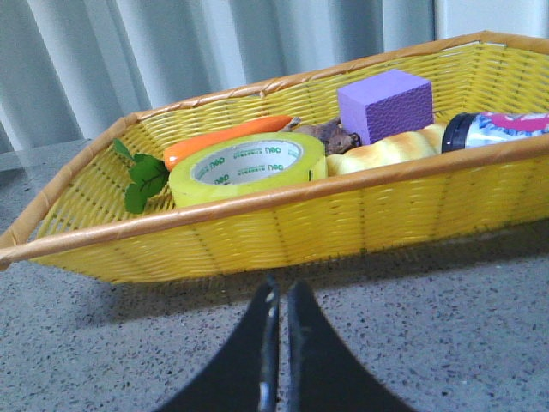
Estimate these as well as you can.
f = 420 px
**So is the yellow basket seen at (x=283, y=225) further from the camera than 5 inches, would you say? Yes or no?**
yes

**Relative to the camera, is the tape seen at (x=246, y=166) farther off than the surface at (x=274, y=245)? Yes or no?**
yes

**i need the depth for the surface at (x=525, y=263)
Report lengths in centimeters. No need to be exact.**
23 centimeters

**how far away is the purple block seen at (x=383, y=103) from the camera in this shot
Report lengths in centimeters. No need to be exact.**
34 centimeters

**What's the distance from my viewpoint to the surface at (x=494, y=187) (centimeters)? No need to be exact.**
22 centimeters

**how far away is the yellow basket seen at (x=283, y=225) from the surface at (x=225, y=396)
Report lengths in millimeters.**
165 millimeters

